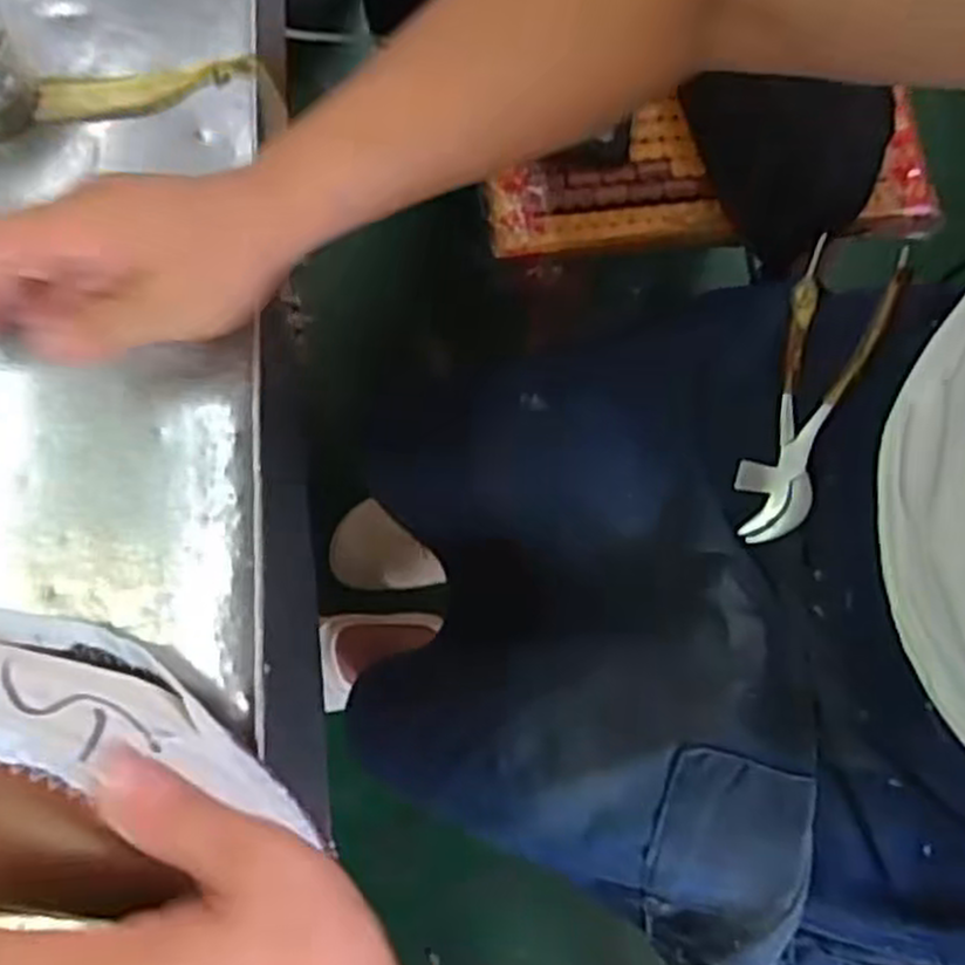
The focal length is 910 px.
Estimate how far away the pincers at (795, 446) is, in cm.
56.0
